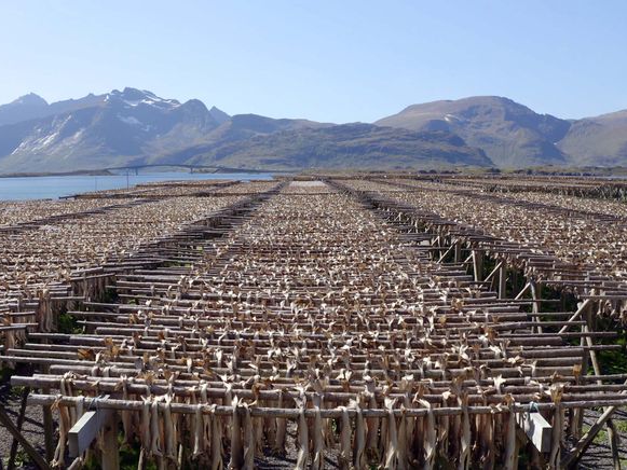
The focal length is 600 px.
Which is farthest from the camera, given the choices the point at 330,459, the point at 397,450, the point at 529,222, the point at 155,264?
the point at 529,222

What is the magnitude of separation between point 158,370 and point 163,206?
31.1 metres

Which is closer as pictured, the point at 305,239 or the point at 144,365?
the point at 144,365

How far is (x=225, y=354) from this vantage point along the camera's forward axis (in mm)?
6922

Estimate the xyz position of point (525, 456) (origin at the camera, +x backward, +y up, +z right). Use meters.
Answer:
(-9.87, -3.58, 3.41)

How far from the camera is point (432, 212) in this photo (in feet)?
92.0

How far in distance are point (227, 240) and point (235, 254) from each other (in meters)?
2.94

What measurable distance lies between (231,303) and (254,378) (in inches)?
143

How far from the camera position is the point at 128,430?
566 centimetres

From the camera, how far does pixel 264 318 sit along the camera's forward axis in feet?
28.1

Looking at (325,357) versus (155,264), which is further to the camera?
(155,264)

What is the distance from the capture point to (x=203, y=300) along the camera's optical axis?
32.1ft

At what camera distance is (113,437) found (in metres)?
5.54

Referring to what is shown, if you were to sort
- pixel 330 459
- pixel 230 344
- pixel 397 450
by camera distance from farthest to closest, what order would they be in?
pixel 330 459 → pixel 230 344 → pixel 397 450

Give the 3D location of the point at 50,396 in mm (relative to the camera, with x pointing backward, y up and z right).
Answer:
(-5545, -1510, -2464)

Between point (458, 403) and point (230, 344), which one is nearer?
point (458, 403)

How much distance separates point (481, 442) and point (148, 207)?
3153cm

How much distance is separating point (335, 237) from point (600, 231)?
902 centimetres

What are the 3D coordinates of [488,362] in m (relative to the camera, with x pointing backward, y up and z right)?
(-6.76, -1.42, 1.94)

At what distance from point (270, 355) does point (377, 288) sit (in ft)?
13.0

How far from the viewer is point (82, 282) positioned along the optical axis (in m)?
12.7

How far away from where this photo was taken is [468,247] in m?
20.3

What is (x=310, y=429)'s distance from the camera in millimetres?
5530
